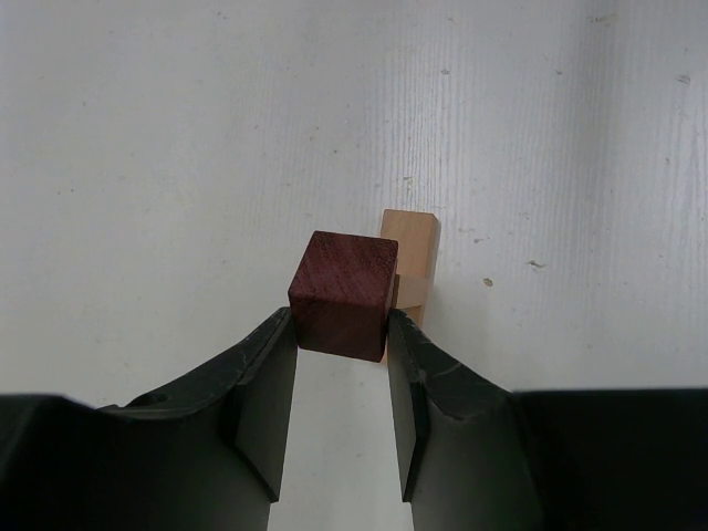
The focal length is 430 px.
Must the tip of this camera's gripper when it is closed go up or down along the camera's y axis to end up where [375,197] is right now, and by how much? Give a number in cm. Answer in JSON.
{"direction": "up", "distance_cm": 6.2}

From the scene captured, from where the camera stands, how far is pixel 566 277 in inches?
9.22

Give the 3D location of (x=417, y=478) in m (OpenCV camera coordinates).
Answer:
(0.011, 0.036, 0.075)

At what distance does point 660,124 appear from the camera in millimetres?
223

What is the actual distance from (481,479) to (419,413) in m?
0.03

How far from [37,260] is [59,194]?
0.06 m

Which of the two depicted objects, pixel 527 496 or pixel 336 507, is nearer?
pixel 527 496

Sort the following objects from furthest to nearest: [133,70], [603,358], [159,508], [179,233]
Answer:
[133,70], [179,233], [603,358], [159,508]

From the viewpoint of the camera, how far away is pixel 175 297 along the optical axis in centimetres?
31.3

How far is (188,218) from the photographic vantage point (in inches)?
12.32

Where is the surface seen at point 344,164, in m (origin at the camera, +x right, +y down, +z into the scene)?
(-0.008, -0.069, 0.277)

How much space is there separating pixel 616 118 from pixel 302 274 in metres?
0.20

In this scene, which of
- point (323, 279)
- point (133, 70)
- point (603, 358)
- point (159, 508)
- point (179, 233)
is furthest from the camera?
point (133, 70)

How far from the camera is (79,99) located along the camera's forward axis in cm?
35.1

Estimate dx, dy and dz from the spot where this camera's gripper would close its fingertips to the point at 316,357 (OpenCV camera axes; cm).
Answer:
(-2.0, 3.9, 12.8)

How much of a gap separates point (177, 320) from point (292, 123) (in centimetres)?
16.2

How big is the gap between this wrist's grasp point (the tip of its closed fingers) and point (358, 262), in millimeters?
25

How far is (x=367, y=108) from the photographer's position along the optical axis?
274 mm

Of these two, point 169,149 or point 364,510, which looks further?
point 169,149

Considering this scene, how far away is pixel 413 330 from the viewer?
0.12 meters

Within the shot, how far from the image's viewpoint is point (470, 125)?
254 mm

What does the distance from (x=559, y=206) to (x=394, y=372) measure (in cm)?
16.6

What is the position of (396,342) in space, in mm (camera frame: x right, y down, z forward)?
(10, 19, 115)

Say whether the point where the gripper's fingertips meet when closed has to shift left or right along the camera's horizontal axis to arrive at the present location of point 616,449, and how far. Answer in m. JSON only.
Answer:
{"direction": "right", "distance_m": 0.025}

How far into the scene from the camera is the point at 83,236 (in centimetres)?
34.3

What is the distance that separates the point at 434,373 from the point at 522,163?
0.19 meters

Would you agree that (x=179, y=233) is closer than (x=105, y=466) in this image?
No
